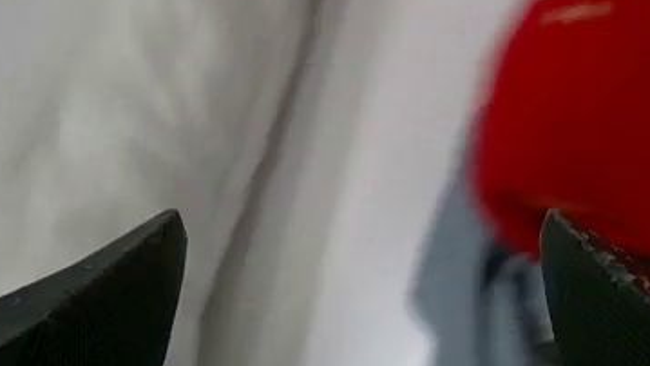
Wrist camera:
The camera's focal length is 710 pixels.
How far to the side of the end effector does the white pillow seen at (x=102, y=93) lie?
17.1 cm left

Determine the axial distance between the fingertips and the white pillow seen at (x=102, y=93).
around 22.6 cm

